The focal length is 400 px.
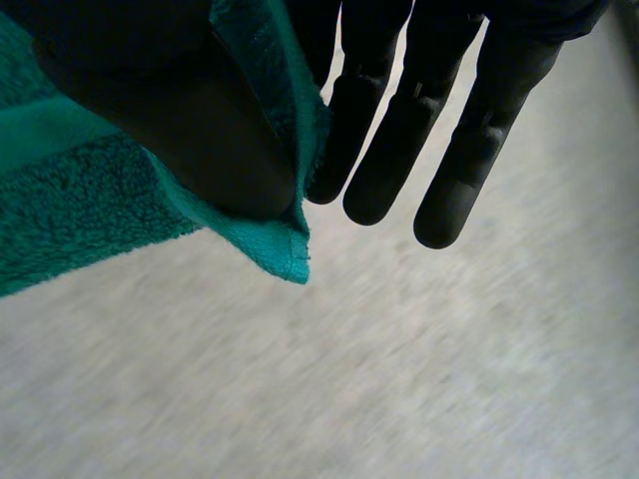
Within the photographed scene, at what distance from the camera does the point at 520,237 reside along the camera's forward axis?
78.5cm

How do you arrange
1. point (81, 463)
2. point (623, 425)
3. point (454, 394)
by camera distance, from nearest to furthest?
point (81, 463) < point (454, 394) < point (623, 425)

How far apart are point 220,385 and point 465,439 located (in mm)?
449

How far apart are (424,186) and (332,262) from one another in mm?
229

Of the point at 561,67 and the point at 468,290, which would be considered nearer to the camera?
the point at 468,290

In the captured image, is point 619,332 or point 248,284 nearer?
point 248,284

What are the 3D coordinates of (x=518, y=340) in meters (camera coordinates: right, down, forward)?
(0.392, 0.202, 0.757)

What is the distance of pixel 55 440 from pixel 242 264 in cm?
29.6

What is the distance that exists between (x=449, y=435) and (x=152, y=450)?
47.7 centimetres

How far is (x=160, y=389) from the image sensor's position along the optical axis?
0.498 m

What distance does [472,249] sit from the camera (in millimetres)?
730

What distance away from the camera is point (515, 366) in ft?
2.451

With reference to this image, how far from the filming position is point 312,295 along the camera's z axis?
0.593 meters

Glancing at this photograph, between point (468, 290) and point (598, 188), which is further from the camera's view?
point (598, 188)

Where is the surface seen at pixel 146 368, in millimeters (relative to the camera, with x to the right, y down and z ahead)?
(-214, 167, 494)

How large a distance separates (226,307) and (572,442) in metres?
0.763

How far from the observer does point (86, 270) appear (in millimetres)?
477

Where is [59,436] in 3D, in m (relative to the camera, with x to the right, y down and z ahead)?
(-0.297, 0.232, 0.451)

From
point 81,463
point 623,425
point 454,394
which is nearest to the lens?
point 81,463

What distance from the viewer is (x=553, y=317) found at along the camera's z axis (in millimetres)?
802

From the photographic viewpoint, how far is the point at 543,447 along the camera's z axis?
0.758 meters

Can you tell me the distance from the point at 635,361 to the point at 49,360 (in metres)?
1.151

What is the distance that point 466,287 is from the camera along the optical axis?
71.6cm
